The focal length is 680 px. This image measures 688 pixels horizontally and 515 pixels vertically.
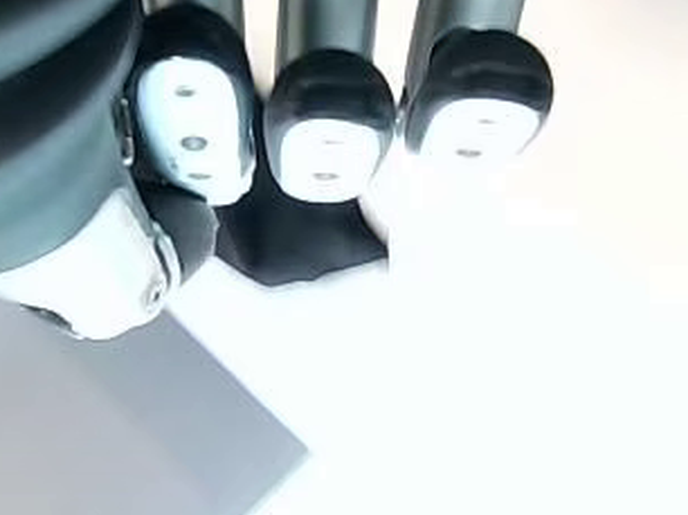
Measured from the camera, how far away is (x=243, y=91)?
111mm

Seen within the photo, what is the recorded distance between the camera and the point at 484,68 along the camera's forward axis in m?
0.112

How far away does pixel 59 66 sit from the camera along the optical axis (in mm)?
65

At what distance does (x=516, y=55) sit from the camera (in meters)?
0.114

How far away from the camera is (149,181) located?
120 millimetres

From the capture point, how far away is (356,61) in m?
0.119

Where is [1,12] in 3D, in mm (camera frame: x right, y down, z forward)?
(-28, -20, 54)

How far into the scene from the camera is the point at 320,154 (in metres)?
0.116

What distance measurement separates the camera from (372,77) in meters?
0.116

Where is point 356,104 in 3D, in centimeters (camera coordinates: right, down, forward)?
(0.2, -2.5, 11.2)

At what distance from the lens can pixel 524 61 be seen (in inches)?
4.49

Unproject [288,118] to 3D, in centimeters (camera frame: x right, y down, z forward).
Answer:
(-0.9, -2.3, 11.2)
